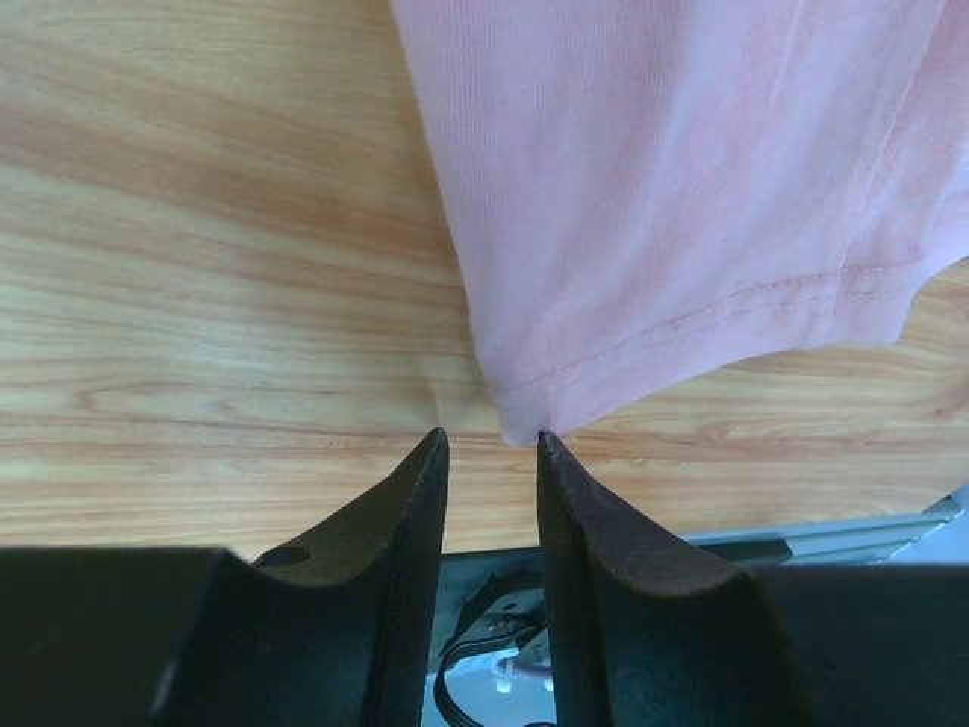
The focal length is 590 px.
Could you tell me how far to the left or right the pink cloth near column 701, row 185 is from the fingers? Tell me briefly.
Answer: About 4.0 centimetres right.
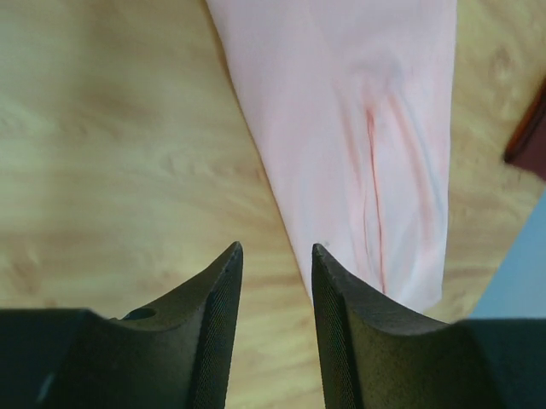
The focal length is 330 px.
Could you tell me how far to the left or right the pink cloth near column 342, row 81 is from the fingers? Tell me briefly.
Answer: About 5.1 centimetres right.
